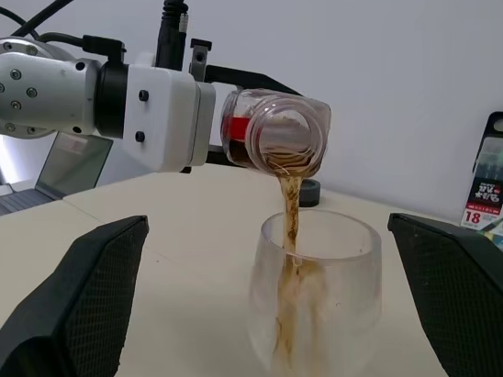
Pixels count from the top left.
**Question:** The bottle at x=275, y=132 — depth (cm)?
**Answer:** 16.8

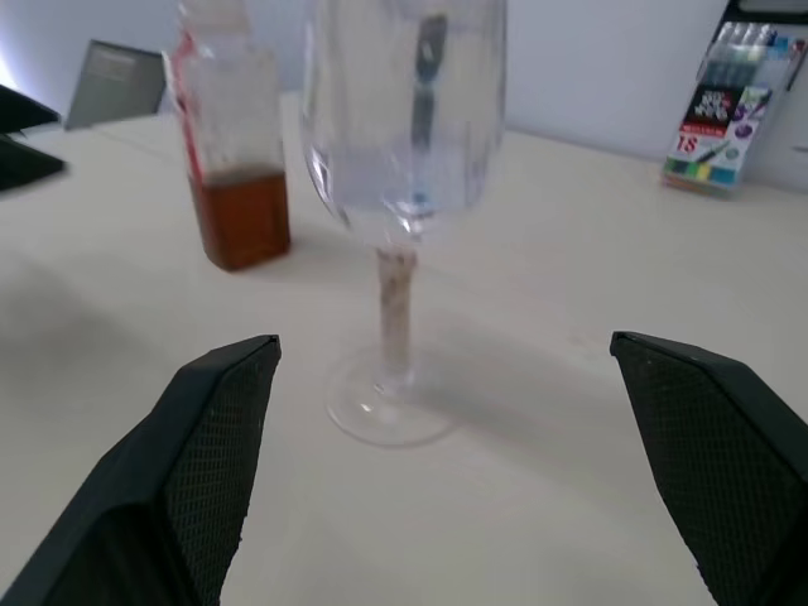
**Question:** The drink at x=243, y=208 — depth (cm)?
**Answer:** 32.6

